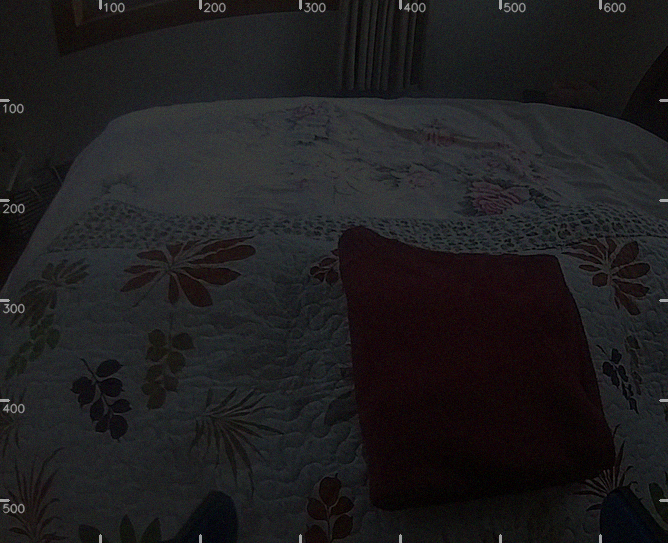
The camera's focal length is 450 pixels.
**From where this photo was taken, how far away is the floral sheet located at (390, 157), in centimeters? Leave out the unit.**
117.8

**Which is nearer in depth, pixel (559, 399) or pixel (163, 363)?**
pixel (559, 399)

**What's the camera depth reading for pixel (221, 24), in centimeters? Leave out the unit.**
178.8

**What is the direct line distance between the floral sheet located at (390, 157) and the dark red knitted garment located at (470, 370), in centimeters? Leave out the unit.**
89.3

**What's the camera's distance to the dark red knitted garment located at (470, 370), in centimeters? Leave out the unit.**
37.7

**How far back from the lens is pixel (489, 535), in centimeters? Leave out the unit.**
33.7

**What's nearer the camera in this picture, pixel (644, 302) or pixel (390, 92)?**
pixel (644, 302)

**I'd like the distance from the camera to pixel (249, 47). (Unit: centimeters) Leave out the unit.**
187.1

